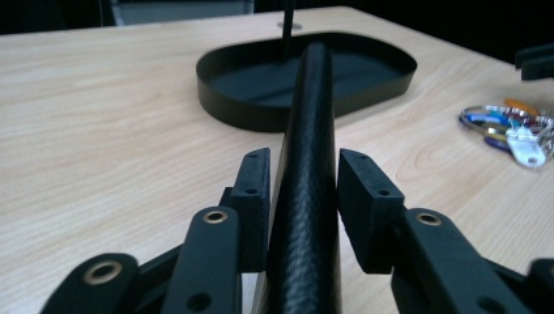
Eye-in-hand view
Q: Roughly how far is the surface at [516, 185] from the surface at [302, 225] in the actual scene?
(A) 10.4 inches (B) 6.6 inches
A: A
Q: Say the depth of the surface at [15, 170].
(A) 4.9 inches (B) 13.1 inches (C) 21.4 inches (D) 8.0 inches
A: D
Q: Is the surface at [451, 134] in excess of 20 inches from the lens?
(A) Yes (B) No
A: B
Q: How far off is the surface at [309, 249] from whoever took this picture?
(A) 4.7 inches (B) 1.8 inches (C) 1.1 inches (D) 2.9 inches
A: D
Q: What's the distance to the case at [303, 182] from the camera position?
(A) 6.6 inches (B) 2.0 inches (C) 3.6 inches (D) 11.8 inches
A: C
